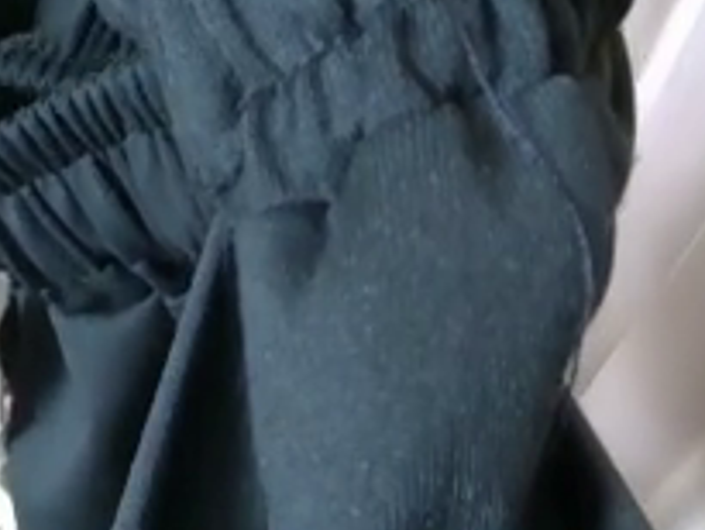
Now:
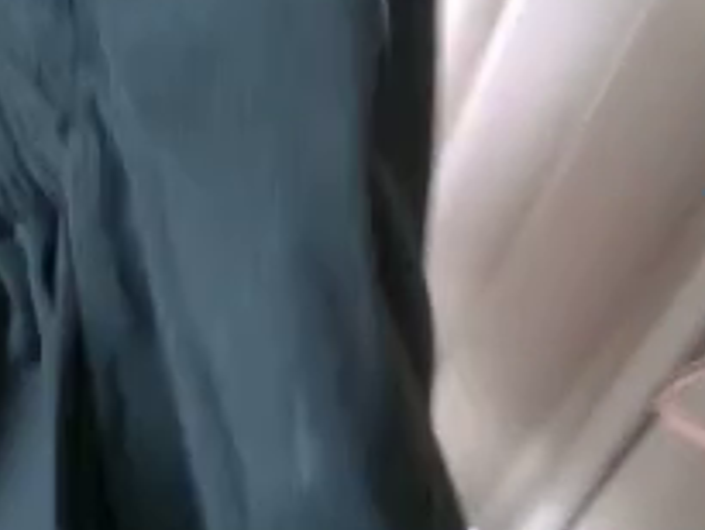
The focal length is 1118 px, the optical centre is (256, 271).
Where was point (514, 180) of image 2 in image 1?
[687, 171]
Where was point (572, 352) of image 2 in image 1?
out of view
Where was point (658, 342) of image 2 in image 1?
out of view
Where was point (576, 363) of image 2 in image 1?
out of view
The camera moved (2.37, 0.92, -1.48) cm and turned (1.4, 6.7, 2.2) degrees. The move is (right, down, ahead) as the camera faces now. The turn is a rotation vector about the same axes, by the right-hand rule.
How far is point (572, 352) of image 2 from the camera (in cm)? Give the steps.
Match in image 1: out of view, so can't triangulate
Depth ≈ 117.2 cm
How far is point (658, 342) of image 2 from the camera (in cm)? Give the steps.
Match in image 1: out of view, so can't triangulate
Depth ≈ 102.1 cm
